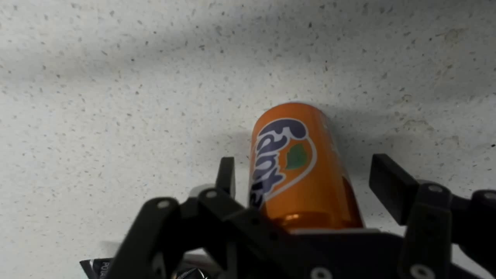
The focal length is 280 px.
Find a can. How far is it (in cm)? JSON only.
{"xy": [296, 170], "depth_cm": 14.0}
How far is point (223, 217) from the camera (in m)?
0.100
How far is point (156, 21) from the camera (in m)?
0.164
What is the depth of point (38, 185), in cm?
25.3
